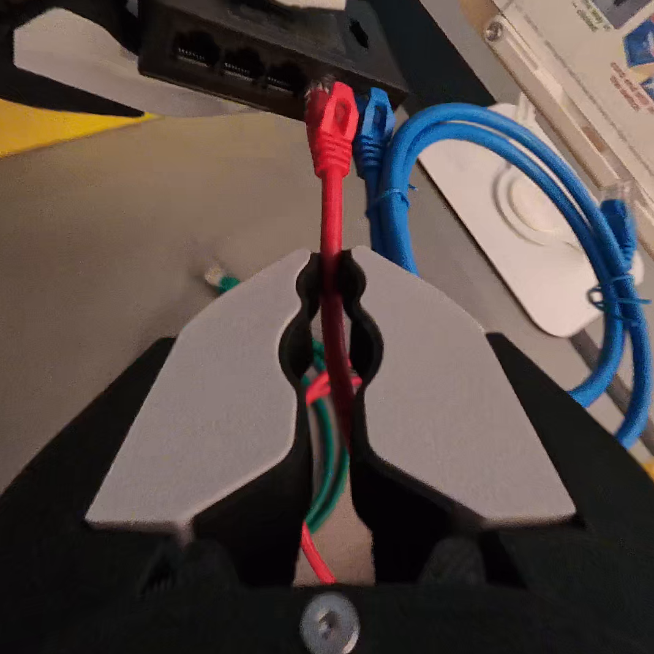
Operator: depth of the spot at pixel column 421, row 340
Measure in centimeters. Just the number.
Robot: 9.5
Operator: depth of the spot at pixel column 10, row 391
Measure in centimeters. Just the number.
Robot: 29.2
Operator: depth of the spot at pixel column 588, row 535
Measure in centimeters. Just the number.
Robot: 6.4
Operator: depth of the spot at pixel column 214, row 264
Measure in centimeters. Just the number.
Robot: 35.2
